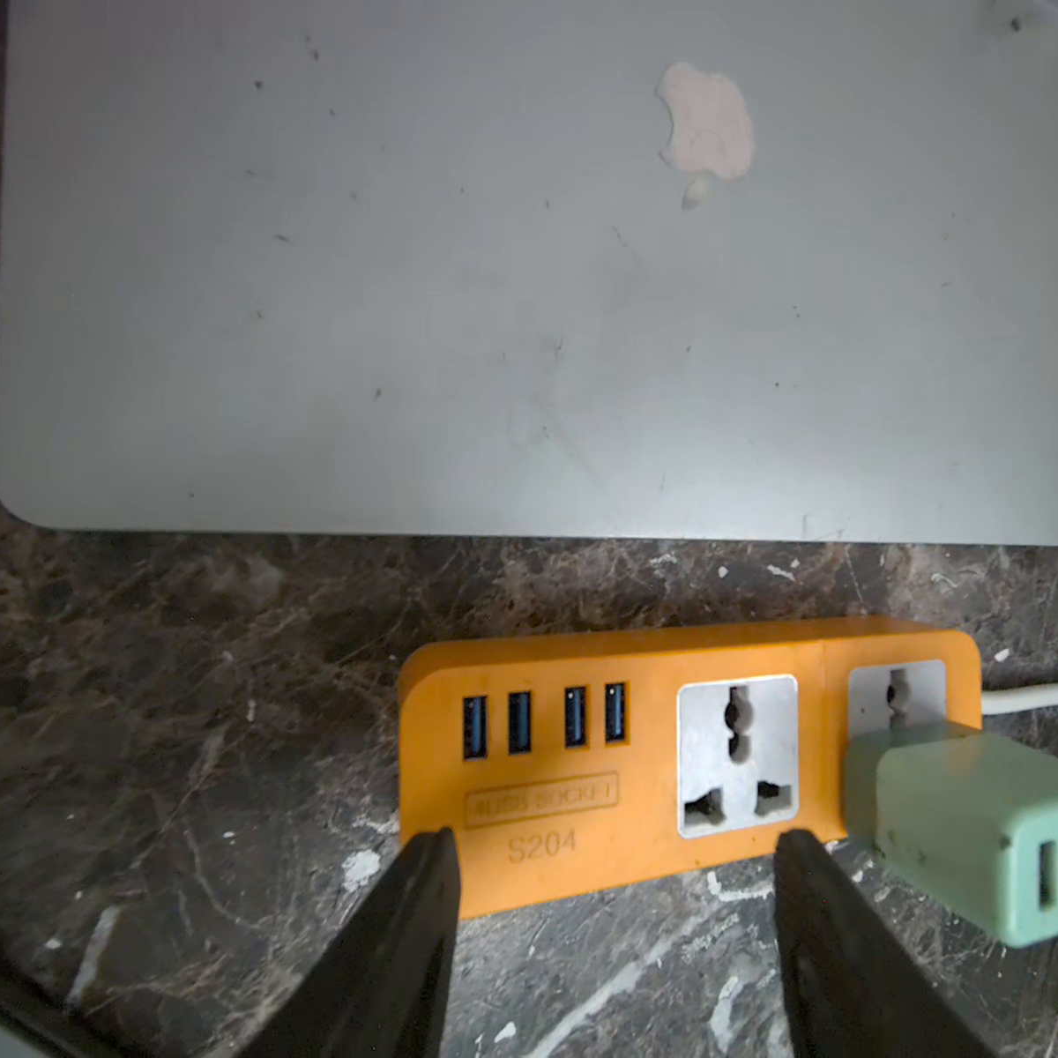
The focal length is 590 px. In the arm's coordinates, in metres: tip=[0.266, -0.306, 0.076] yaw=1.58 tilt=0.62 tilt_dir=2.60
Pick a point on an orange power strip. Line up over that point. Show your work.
Orange power strip: at (543, 755)
Going straight down, the gripper lands at: (552, 785)
Offset right in the picture: about -0.002 m
Offset up in the picture: about 0.007 m
Picture right, in the arm's axes = (cos(yaw), sin(yaw)) = (cos(1.58), sin(1.58)) = (-0.009, 1.000)
Picture up, in the arm's axes = (-sin(yaw), cos(yaw)) = (-1.000, -0.009)
Move = offset right * picture right + offset up * picture up = -0.002 * (-0.009, 1.000) + 0.007 * (-1.000, -0.009) = (-0.007, -0.002) m
New position = tip + move = (0.266, -0.306) + (-0.007, -0.002) = (0.259, -0.308) m
Distance to move = sqrt((-0.007)^2 + (-0.002)^2) = 0.007 m
Lined up to begin with (within 0.02 m)? 0.007 < 0.02, so yes
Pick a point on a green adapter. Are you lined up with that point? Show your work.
Green adapter: at (1002, 828)
Going straight down, the gripper lands at: (552, 785)
Offset right in the picture: about 0.076 m
Offset up in the picture: about -0.003 m
Picture right, in the arm's axes = (cos(yaw), sin(yaw)) = (cos(1.58), sin(1.58)) = (-0.009, 1.000)
Picture up, in the arm's axes = (-sin(yaw), cos(yaw)) = (-1.000, -0.009)
Move = offset right * picture right + offset up * picture up = 0.076 * (-0.009, 1.000) + (-0.003) * (-1.000, -0.009) = (0.002, 0.076) m
New position = tip + move = (0.266, -0.306) + (0.002, 0.076) = (0.268, -0.230) m
Distance to move = sqrt(0.002^2 + 0.076^2) = 0.076 m
Lined up (within 0.02 m)? 0.076 >= 0.02, so no
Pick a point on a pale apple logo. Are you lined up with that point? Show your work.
Pale apple logo: at (708, 148)
Going straight down, the gripper lands at: (552, 785)
Offset right in the picture: about 0.047 m
Offset up in the picture: about 0.152 m
Picture right, in the arm's axes = (cos(yaw), sin(yaw)) = (cos(1.58), sin(1.58)) = (-0.009, 1.000)
Picture up, in the arm's axes = (-sin(yaw), cos(yaw)) = (-1.000, -0.009)
Move = offset right * picture right + offset up * picture up = 0.047 * (-0.009, 1.000) + 0.152 * (-1.000, -0.009) = (-0.152, 0.046) m
New position = tip + move = (0.266, -0.306) + (-0.152, 0.046) = (0.114, -0.260) m
Distance to move = sqrt((-0.152)^2 + 0.046^2) = 0.159 m
Lined up (within 0.02 m)? 0.159 >= 0.02, so no
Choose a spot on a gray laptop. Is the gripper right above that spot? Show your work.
Gray laptop: at (373, 299)
Going straight down, the gripper lands at: (552, 785)
Offset right in the picture: about -0.038 m
Offset up in the picture: about 0.101 m
Picture right, in the arm's axes = (cos(yaw), sin(yaw)) = (cos(1.58), sin(1.58)) = (-0.009, 1.000)
Picture up, in the arm's axes = (-sin(yaw), cos(yaw)) = (-1.000, -0.009)
Move = offset right * picture right + offset up * picture up = -0.038 * (-0.009, 1.000) + 0.101 * (-1.000, -0.009) = (-0.101, -0.039) m
New position = tip + move = (0.266, -0.306) + (-0.101, -0.039) = (0.165, -0.345) m
Distance to move = sqrt((-0.101)^2 + (-0.039)^2) = 0.108 m
Lined up (within 0.02 m)? 0.108 >= 0.02, so no
